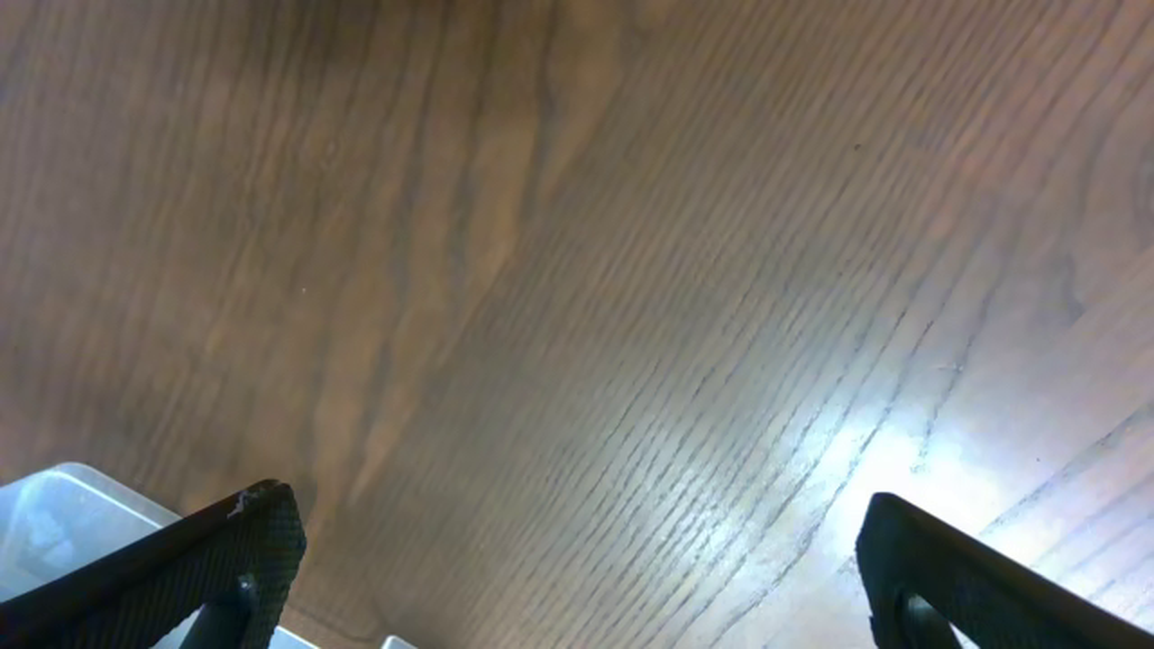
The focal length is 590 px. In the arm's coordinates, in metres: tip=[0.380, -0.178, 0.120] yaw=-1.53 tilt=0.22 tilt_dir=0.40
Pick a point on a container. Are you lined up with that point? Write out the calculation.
Container: pixel (53, 514)
Going straight down, the gripper lands at: (600, 341)
Offset right in the picture ~ -0.247 m
Offset up in the picture ~ -0.089 m
Picture right, in the arm's axes = (cos(yaw), sin(yaw)) = (cos(-1.53), sin(-1.53)) = (0.041, -0.999)
Picture up, in the arm's axes = (-sin(yaw), cos(yaw)) = (0.999, 0.041)
Move = offset right * picture right + offset up * picture up = -0.247 * (0.041, -0.999) + (-0.089) * (0.999, 0.041) = (-0.099, 0.243) m
Goal = tip + move = (0.380, -0.178) + (-0.099, 0.243) = (0.281, 0.065) m
Distance to move = sqrt((-0.099)**2 + 0.243**2) = 0.262 m
Lined up (within 0.02 m)? 0.262 >= 0.02, so no
